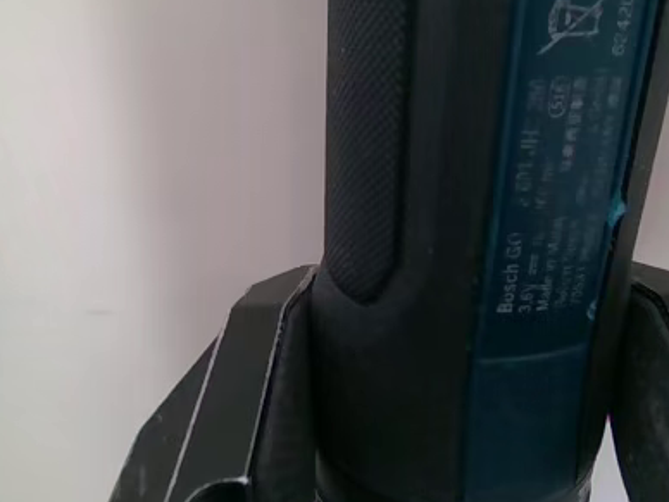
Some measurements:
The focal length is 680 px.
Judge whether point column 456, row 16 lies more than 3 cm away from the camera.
yes
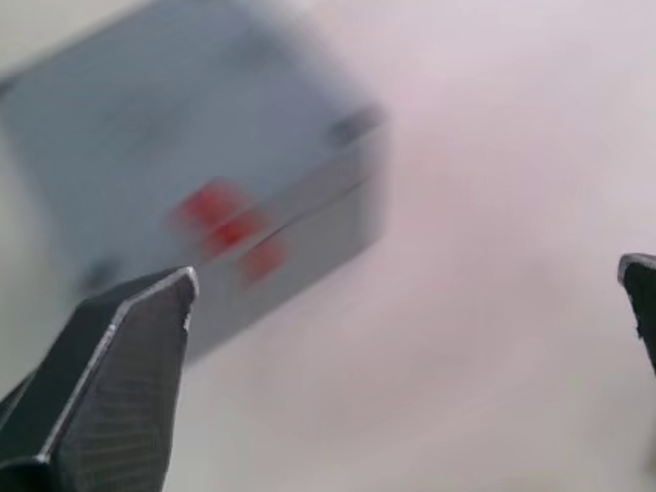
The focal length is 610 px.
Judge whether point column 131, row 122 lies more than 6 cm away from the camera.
yes
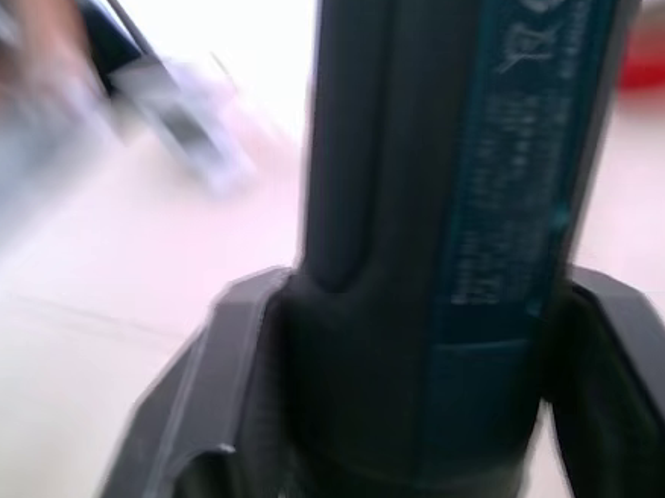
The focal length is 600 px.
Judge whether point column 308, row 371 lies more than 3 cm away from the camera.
yes
